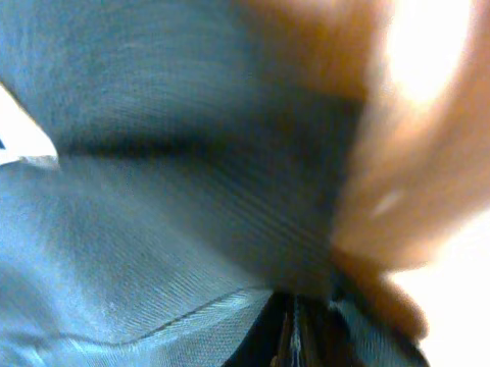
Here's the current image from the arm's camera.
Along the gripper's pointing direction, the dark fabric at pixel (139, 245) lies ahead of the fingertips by 43 millimetres.
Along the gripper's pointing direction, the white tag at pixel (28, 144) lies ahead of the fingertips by 61 millimetres.
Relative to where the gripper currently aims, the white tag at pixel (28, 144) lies 113 millimetres to the left and 28 millimetres up.
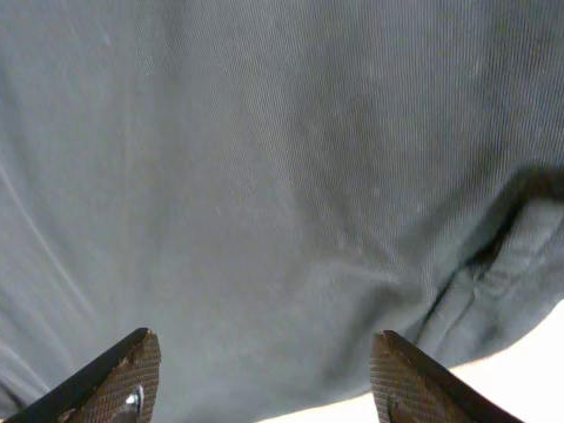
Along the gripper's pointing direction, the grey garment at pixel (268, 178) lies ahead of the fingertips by 89 millimetres.
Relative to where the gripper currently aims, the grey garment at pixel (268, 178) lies 2 millimetres to the right and 13 millimetres up.
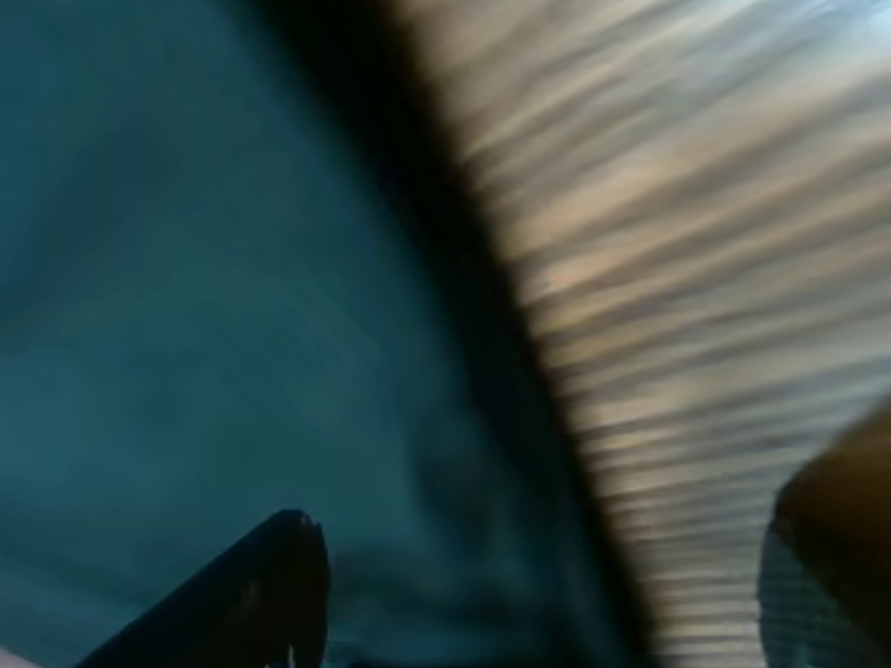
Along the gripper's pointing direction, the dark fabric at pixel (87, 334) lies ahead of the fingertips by 65 millimetres.
